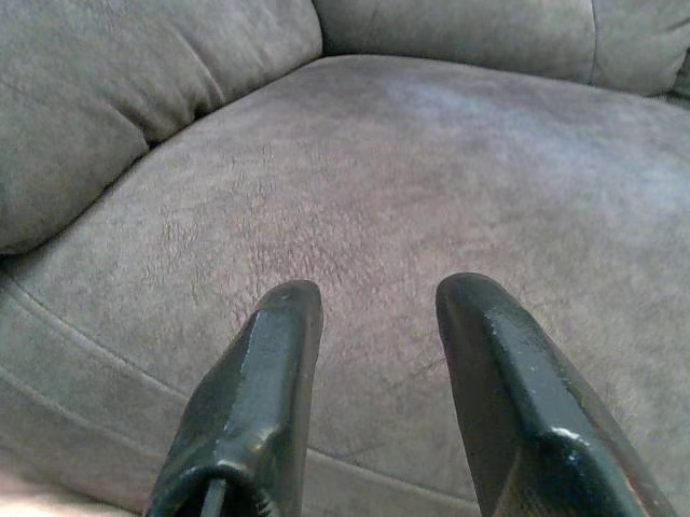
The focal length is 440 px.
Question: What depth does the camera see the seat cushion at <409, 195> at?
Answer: The camera is 238 millimeters from the seat cushion at <409, 195>.

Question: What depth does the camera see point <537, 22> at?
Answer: The camera is 499 millimeters from point <537, 22>.

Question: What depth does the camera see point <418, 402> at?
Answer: The camera is 181 millimeters from point <418, 402>.

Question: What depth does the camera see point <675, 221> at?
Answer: The camera is 235 millimeters from point <675, 221>.

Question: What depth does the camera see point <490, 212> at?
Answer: The camera is 230 millimeters from point <490, 212>.

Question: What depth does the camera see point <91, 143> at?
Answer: The camera is 233 millimeters from point <91, 143>.

